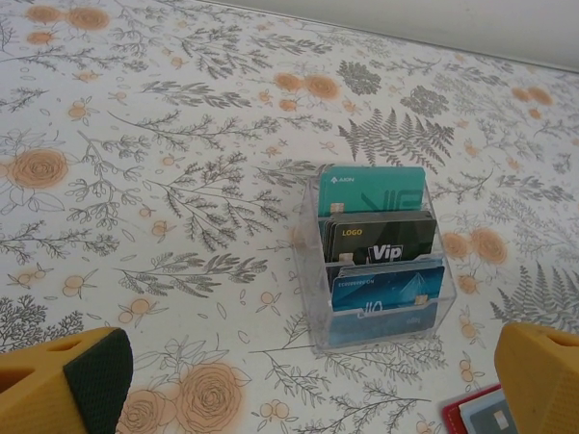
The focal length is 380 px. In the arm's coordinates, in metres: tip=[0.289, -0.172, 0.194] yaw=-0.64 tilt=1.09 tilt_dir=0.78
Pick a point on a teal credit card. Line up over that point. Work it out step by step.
Teal credit card: pixel (350, 189)
Where the gripper would land: (234, 425)
Offset right in the picture ~ 0.065 m
Offset up in the picture ~ 0.151 m
Picture right, in the arm's axes = (cos(yaw), sin(yaw)) = (cos(-0.64), sin(-0.64)) = (0.802, -0.597)
Picture up, in the arm's axes = (-sin(yaw), cos(yaw)) = (0.597, 0.802)
Move = offset right * picture right + offset up * picture up = 0.065 * (0.802, -0.597) + 0.151 * (0.597, 0.802) = (0.142, 0.082) m
Target = tip + move = (0.289, -0.172) + (0.142, 0.082) = (0.431, -0.090) m
Distance to move = sqrt(0.142**2 + 0.082**2) = 0.164 m
Lined up before moving (within 0.02 m)? 0.164 >= 0.02, so no
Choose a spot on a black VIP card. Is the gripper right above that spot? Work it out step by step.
Black VIP card: pixel (376, 239)
Where the gripper would land: (234, 425)
Offset right in the picture ~ 0.088 m
Offset up in the picture ~ 0.116 m
Picture right, in the arm's axes = (cos(yaw), sin(yaw)) = (cos(-0.64), sin(-0.64)) = (0.802, -0.597)
Picture up, in the arm's axes = (-sin(yaw), cos(yaw)) = (0.597, 0.802)
Move = offset right * picture right + offset up * picture up = 0.088 * (0.802, -0.597) + 0.116 * (0.597, 0.802) = (0.140, 0.040) m
Target = tip + move = (0.289, -0.172) + (0.140, 0.040) = (0.429, -0.132) m
Distance to move = sqrt(0.140**2 + 0.040**2) = 0.146 m
Lined up (within 0.02 m)? 0.146 >= 0.02, so no
